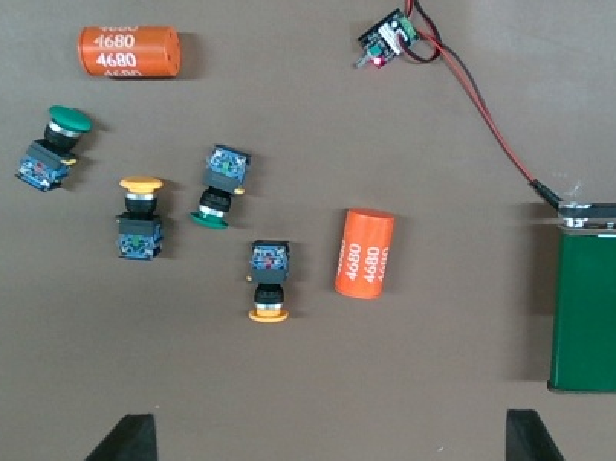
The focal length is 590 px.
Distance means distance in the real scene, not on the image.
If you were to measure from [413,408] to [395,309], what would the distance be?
0.112 metres

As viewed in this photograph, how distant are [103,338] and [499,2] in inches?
20.72

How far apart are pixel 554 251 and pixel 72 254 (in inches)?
19.41

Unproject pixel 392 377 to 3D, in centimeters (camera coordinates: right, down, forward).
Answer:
(9.0, 15.5, 62.8)

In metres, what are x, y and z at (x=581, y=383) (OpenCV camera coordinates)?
(0.256, 0.144, 0.535)

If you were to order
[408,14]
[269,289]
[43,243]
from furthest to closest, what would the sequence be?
1. [43,243]
2. [269,289]
3. [408,14]

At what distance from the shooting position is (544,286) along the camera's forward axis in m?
0.592

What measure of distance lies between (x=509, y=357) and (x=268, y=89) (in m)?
0.372

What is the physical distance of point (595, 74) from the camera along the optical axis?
1.789 ft

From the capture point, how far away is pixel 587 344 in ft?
1.734

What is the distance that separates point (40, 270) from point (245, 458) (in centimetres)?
29.2

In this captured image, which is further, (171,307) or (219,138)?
(171,307)

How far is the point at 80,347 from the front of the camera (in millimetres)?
653

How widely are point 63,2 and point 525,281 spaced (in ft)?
1.751

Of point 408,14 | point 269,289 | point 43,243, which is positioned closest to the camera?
point 408,14

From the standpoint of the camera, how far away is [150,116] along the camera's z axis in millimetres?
601

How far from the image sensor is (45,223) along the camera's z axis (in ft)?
2.074

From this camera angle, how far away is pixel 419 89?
1.860 feet

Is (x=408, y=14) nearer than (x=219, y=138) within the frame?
Yes

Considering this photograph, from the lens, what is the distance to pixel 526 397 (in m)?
0.617

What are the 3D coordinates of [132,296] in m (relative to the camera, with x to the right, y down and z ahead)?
(-0.180, 0.068, 0.638)

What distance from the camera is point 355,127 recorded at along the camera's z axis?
58.1cm
